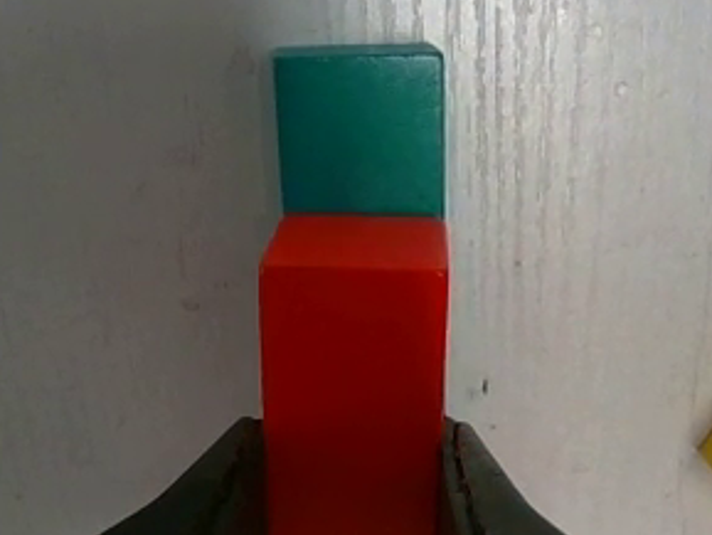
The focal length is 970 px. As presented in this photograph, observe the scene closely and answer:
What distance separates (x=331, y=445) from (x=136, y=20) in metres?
0.07

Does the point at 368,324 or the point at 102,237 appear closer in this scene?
the point at 368,324

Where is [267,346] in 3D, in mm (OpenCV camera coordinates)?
(-12, 11, 131)

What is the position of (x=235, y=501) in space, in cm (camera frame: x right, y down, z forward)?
(-1.3, 2.6, 10.7)

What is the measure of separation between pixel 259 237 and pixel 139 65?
1.30 inches

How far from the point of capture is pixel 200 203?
16.0 centimetres

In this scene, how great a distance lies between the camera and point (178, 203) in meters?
0.16

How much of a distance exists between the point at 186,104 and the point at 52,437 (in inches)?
2.51

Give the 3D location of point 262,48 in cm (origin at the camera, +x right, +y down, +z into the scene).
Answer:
(-1.4, -3.4, 15.2)

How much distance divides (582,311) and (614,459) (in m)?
0.03

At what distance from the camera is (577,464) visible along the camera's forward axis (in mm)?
182

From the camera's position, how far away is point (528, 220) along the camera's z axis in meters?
0.17

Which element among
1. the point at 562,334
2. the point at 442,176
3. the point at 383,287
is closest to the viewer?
the point at 383,287

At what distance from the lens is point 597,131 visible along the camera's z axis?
0.16 m

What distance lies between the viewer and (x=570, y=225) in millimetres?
166

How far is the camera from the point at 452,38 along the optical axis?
154 mm

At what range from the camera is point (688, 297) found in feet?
0.56

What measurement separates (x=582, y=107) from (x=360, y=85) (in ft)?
0.13

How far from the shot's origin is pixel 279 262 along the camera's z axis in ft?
0.42

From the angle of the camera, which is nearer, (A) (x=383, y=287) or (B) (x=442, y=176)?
(A) (x=383, y=287)

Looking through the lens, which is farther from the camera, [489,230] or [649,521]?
[649,521]

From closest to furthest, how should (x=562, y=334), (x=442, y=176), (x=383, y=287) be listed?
1. (x=383, y=287)
2. (x=442, y=176)
3. (x=562, y=334)
